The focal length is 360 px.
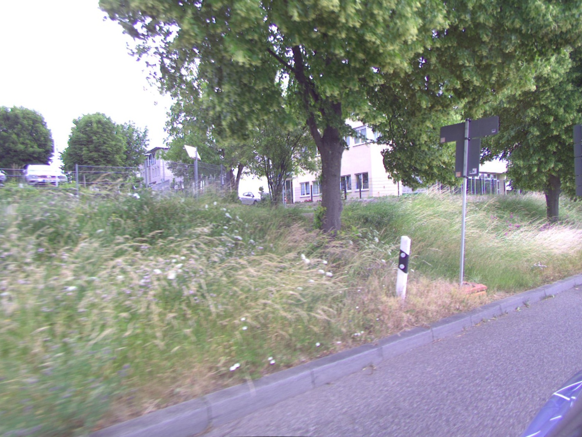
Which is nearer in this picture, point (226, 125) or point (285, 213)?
point (226, 125)

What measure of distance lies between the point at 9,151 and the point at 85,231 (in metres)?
50.3

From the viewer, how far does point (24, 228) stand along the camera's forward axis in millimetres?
5250

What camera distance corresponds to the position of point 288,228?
894 cm

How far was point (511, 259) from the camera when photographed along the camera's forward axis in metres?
8.20

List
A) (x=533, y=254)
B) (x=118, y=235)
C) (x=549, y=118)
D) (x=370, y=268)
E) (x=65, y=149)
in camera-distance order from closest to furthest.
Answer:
1. (x=118, y=235)
2. (x=370, y=268)
3. (x=533, y=254)
4. (x=549, y=118)
5. (x=65, y=149)

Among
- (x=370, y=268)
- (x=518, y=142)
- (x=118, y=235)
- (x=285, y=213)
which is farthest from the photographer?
(x=518, y=142)

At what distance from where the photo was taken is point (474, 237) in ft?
31.9

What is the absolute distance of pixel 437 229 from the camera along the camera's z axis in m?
10.9

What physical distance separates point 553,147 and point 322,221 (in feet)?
38.7

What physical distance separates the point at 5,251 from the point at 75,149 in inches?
1556

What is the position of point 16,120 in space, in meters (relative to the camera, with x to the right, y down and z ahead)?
(-34.36, -11.76, 43.65)

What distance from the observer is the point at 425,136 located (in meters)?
7.84

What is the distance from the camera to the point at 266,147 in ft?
52.7

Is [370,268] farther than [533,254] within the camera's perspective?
No

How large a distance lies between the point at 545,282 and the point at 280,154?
11.2m

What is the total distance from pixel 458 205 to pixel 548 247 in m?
5.13

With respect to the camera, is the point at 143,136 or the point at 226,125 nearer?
the point at 226,125

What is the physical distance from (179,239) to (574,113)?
14326mm

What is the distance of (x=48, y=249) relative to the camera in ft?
18.2

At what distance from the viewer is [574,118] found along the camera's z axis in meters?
13.3

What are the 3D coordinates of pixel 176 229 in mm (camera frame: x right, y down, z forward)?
(-1997, 189, 6226)

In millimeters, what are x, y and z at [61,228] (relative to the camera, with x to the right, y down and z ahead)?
(-3802, 163, 5810)
